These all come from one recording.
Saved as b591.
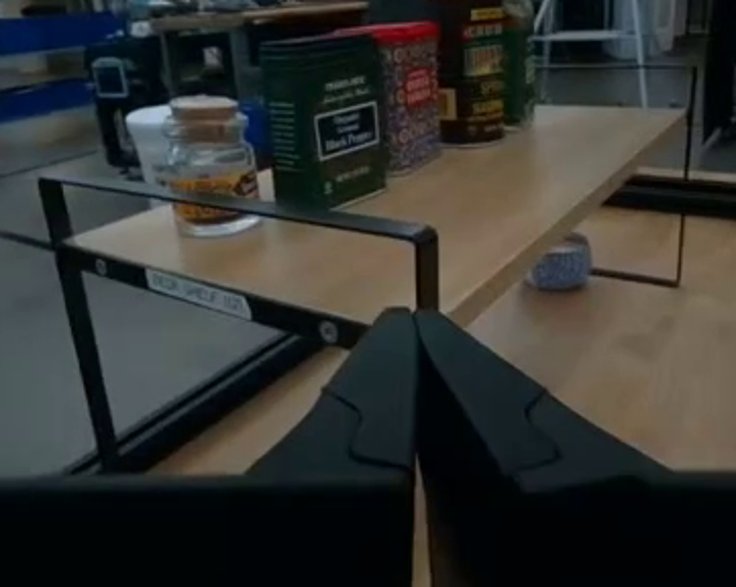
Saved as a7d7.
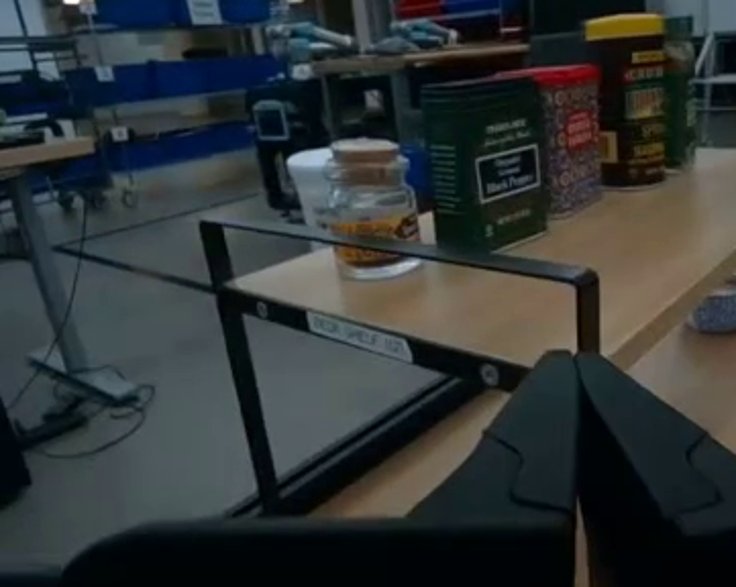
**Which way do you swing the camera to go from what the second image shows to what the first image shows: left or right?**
Right.

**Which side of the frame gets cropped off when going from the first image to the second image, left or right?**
Right.

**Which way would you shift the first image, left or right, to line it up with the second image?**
Right.

